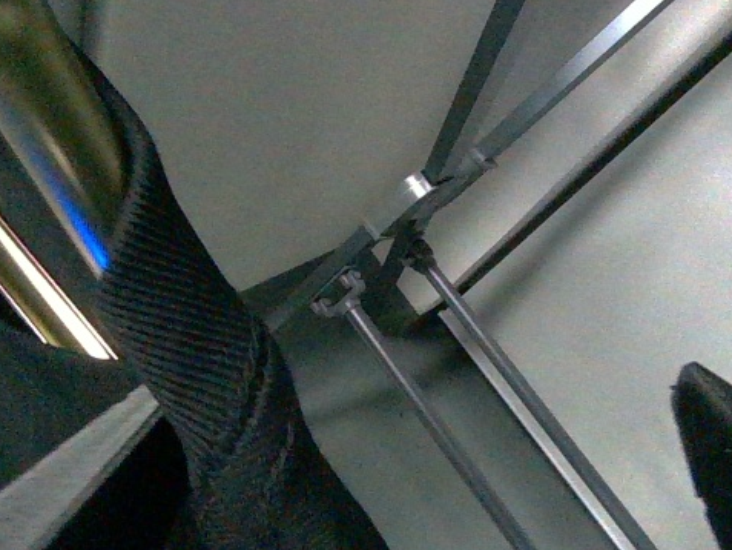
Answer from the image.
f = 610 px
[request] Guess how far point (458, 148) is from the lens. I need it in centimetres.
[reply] 66.7
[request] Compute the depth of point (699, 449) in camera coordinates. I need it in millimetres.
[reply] 94
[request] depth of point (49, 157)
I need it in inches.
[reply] 3.0
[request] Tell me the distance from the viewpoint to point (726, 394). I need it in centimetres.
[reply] 8.9
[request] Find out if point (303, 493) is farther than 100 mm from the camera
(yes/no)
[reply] No.
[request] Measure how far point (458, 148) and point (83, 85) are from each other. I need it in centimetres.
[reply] 61.4
